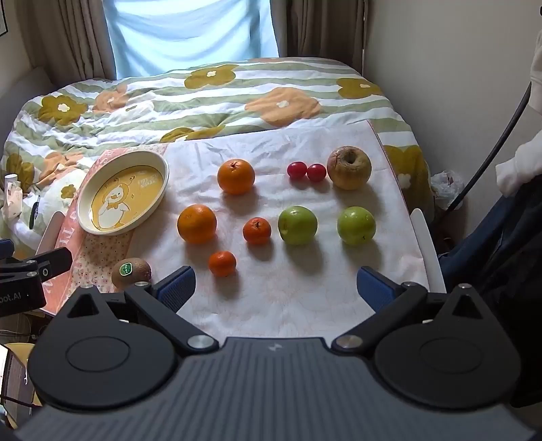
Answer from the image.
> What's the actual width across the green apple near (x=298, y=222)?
5.2 cm
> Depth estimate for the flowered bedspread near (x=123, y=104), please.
102.7 cm
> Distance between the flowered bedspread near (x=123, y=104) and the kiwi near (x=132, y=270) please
111.2 cm
